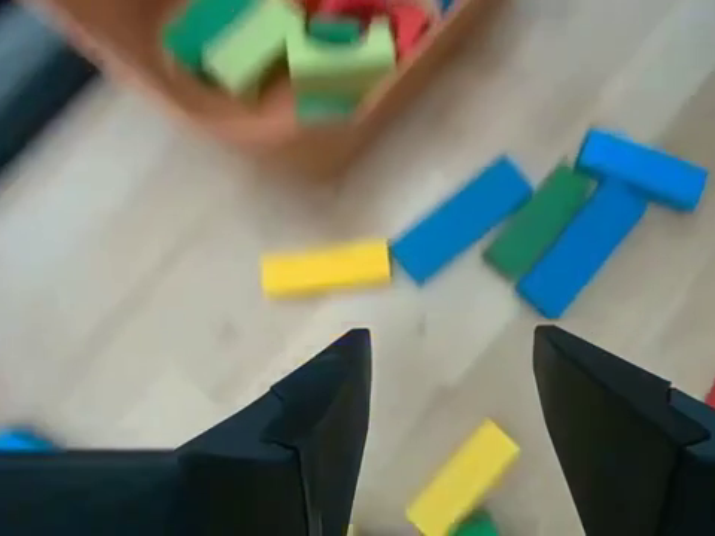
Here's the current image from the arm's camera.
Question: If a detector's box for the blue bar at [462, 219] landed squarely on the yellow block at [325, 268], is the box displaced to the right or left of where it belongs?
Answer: left

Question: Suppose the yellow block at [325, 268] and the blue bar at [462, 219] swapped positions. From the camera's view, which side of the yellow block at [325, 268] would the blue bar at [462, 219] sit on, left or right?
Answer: left

